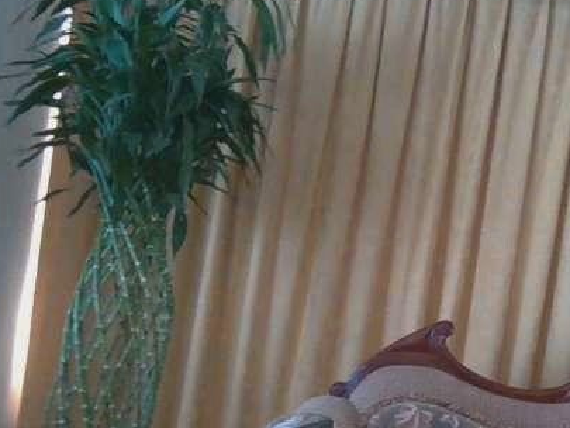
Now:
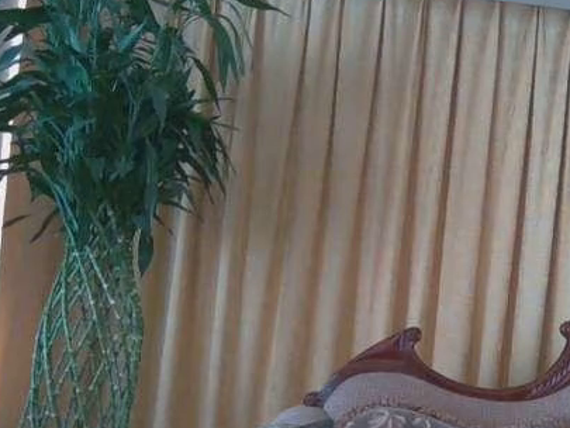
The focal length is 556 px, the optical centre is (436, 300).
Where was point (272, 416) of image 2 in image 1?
[297, 404]
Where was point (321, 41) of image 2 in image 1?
[365, 24]
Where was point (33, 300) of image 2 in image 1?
[70, 276]
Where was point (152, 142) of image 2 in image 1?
[190, 120]
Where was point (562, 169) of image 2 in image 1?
out of view
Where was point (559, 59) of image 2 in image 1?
out of view
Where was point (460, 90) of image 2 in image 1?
[506, 79]
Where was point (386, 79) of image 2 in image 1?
[429, 65]
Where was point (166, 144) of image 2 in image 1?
[204, 122]
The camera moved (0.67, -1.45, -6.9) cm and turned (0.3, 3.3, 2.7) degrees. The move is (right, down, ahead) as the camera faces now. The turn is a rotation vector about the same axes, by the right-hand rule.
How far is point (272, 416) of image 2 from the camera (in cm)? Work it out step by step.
Same point in image 1: (297, 404)
Lens distortion: small
With the camera's turn undone = (297, 404) rotated by (-0.3, -3.3, -2.7) degrees = (268, 416)
Shift in x = 268 - 272 = -4 px, too small to triangulate
Depth ≈ 240.5 cm
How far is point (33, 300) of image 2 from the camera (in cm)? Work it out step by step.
Same point in image 1: (70, 276)
Lens distortion: small
With the camera's turn undone = (70, 276) rotated by (-0.3, -3.3, -2.7) degrees = (22, 297)
Shift in x = 22 - 33 = -11 px
Pixels from centre = 22 - 436 = -414 px
Depth = (focal length · move right - pixels from centre · move ahead) / shift = (556 · 0.67 - (-414) · (-6.9)) / (-11) = (372.52 - 2856.6) / (-11) = -2484.08 / (-11) = 225.8 cm
